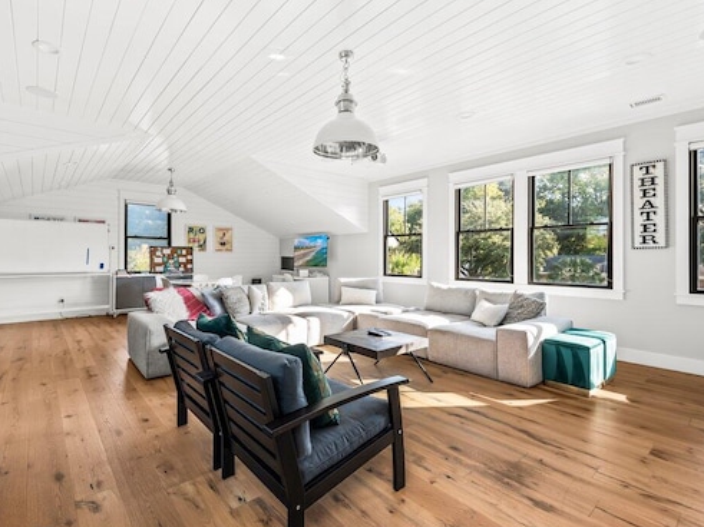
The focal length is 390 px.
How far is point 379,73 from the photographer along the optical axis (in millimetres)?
3100

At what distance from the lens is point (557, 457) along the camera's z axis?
93.1 inches

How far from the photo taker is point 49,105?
3181 mm

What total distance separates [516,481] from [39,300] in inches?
309

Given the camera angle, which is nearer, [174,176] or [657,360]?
[657,360]

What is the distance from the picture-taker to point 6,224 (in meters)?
6.02

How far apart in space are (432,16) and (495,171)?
132 inches

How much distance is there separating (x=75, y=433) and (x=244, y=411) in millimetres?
1705

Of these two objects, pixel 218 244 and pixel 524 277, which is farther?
pixel 218 244

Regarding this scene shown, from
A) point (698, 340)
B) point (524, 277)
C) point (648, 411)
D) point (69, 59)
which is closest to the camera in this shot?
point (69, 59)

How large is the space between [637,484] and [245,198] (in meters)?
6.93

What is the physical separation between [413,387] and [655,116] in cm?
365

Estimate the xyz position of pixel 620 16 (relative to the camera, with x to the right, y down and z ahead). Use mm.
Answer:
(1576, -1461, 2466)

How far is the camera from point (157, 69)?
2.87 meters

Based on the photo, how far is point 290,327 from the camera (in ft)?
15.6

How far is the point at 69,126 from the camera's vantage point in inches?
137

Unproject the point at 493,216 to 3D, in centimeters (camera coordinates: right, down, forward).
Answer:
(194, -63, 557)

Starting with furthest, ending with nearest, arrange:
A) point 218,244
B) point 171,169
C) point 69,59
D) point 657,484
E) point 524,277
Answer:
point 218,244 > point 171,169 > point 524,277 > point 69,59 > point 657,484

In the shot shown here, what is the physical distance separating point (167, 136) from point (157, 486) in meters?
3.99

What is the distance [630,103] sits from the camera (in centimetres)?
391

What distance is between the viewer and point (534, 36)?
2648 mm

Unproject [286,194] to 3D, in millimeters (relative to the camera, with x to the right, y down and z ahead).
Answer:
(-1151, -1184, 6713)
